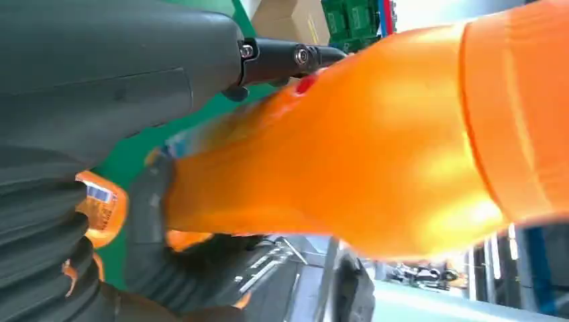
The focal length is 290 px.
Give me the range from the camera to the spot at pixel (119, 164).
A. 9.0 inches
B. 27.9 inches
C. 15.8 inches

C

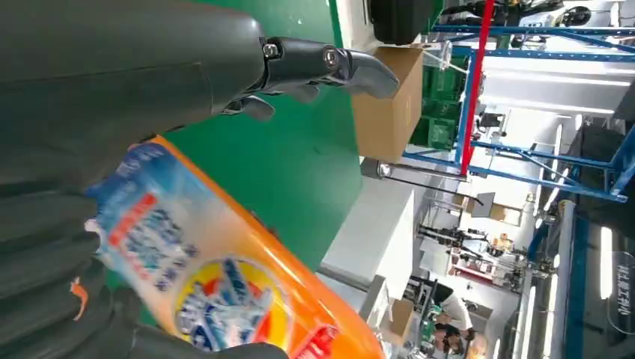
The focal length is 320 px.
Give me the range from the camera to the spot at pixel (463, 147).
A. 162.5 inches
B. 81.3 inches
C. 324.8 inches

B

